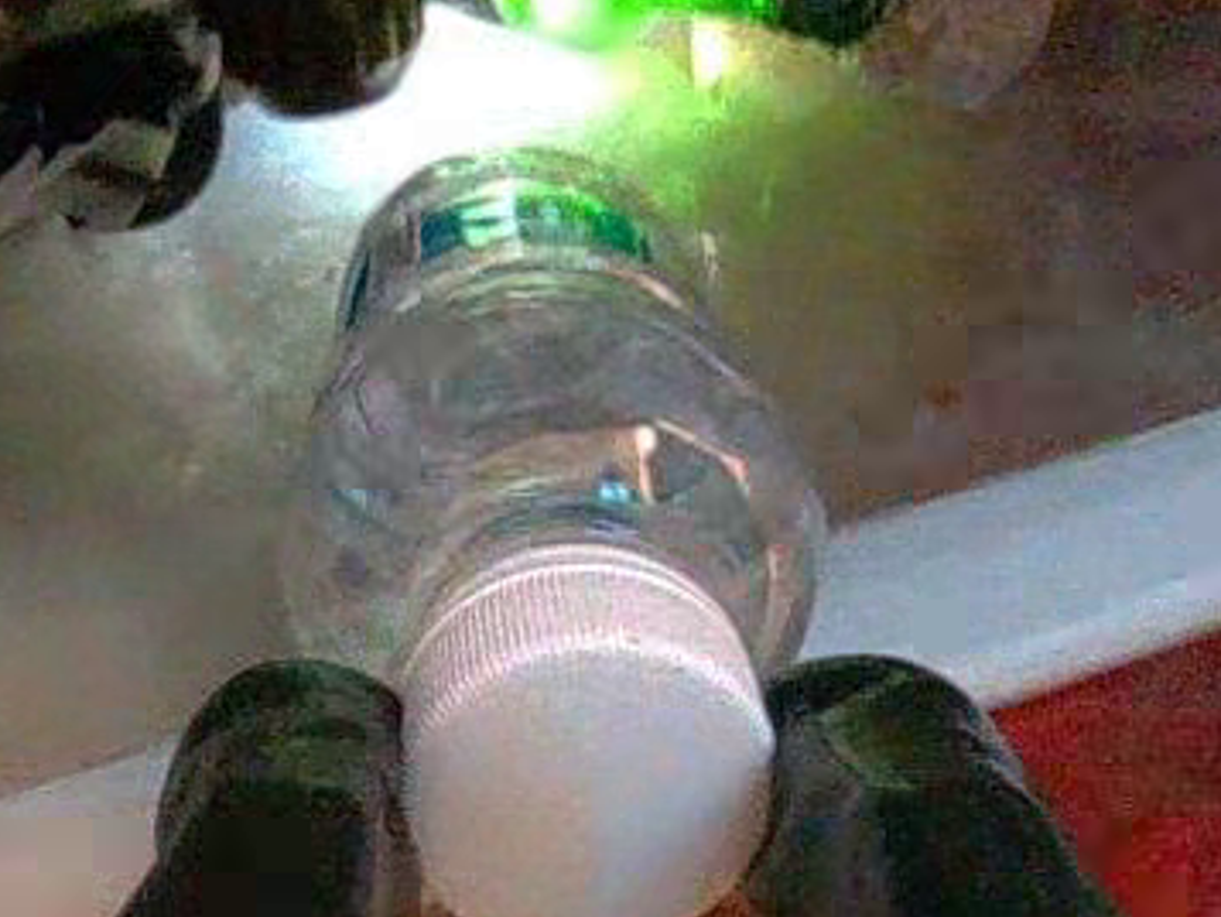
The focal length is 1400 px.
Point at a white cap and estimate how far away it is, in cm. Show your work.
Location: (586, 706)
Edges: (409, 758), (771, 736)
Size in the image = sqrt((771 - 409)**2 + (758 - 736)**2) = 363 px
True size ~ 2.4 cm
Depth = focal length * true size / size in the image = 1400 * 2.4 / 363 = 9.3 cm
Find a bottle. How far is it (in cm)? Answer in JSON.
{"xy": [555, 535], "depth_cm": 10.5}
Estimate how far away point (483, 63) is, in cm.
39.7
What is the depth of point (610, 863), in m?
0.095
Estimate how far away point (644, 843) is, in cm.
9.5
